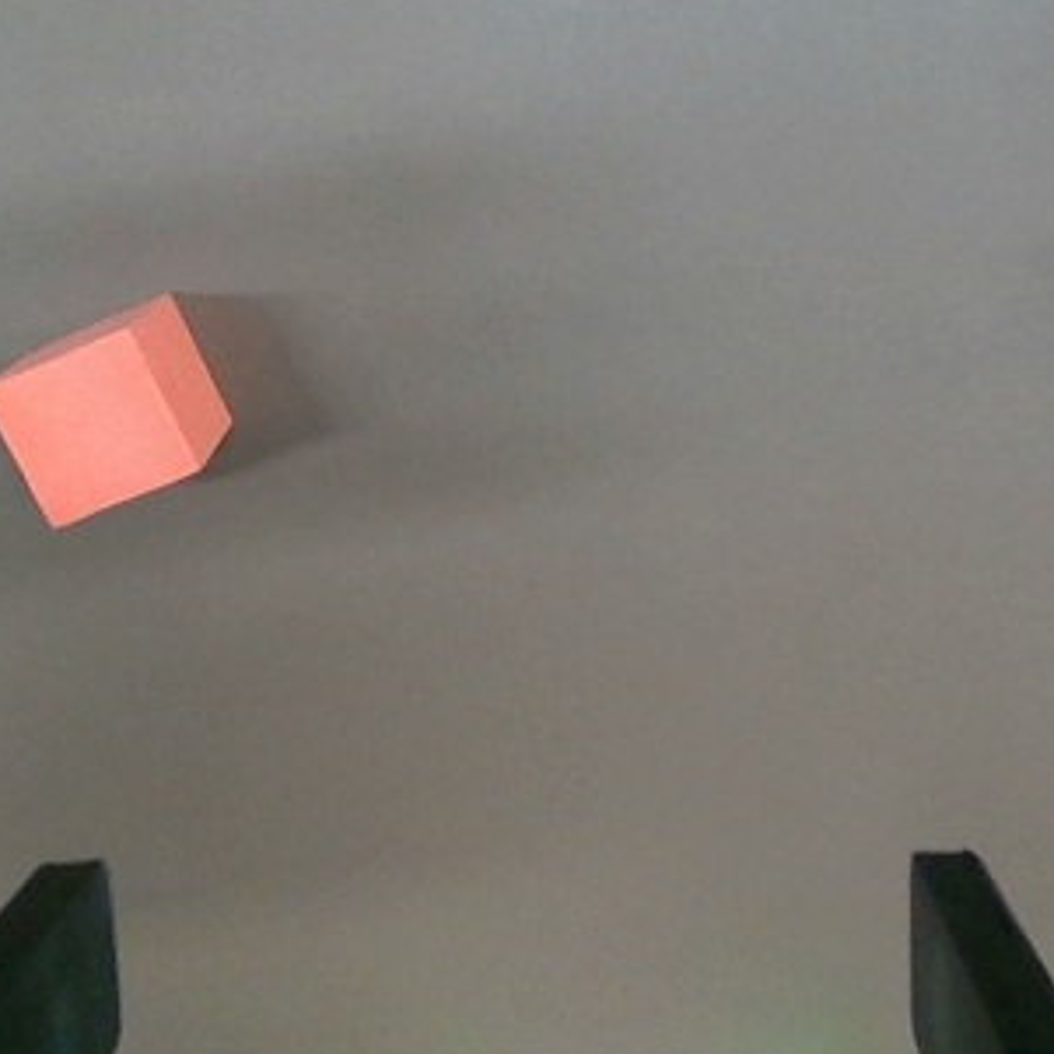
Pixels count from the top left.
Would a ruler show the orange cube as wider than 0.05m? yes
What distance separates the orange cube from the camera (m)? A rough figure will do. Reply in plain English. I'd estimate 0.49m.
